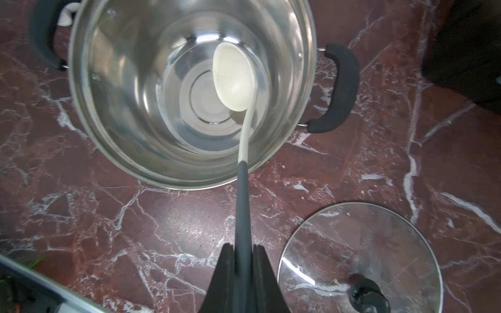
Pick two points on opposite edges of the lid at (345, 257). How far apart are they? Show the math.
Real size ≈ 23.5 cm
Opposite edges: (281, 257), (435, 257)
Apparent size = 435 - 281 = 154 px
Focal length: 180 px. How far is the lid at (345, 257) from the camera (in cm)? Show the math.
Distance = focal length * real size / apparent size = 180 * 23.5 / 154 = 27.5 cm
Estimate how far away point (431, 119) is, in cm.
27.7
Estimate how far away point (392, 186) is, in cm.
27.8
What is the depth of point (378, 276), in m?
0.275
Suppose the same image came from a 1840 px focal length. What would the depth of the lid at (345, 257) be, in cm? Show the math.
Distance = focal length * real size / apparent size = 1840 * 23.5 / 154 = 280.8 cm
